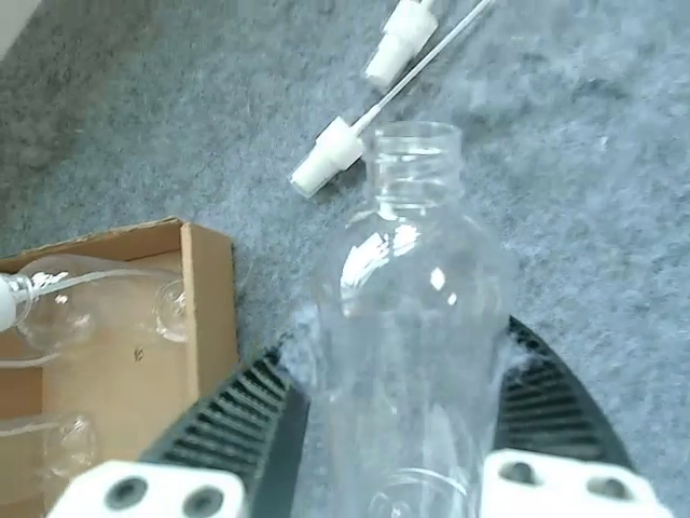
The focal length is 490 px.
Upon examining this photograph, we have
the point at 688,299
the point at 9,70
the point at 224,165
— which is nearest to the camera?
the point at 688,299

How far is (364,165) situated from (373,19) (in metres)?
0.082

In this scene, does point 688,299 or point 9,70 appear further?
point 9,70

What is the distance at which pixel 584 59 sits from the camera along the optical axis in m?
0.228

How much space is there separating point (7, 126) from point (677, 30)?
422 mm

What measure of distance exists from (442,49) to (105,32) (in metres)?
0.235

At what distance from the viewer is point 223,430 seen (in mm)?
93

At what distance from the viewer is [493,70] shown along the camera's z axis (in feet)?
0.795

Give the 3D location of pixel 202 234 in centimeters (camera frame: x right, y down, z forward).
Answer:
(-7.3, -1.2, 24.9)

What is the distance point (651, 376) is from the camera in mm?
205

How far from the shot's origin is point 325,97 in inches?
10.72

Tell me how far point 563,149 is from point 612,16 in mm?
66

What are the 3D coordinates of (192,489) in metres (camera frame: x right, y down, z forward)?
(-0.023, 0.035, 0.074)

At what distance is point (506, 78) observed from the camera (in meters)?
0.240

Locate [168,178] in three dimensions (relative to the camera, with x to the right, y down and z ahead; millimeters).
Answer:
(-109, -49, 301)

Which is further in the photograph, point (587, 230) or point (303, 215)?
point (303, 215)

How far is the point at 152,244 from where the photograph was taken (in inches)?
10.76

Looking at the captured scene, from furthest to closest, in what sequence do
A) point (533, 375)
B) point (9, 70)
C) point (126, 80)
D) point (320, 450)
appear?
point (9, 70), point (126, 80), point (320, 450), point (533, 375)

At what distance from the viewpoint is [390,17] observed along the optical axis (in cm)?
24.4

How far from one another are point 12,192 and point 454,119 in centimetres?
30.9

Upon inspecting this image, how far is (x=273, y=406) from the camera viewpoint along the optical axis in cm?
10.1

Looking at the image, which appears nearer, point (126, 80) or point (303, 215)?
point (303, 215)

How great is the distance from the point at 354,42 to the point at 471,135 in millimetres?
87
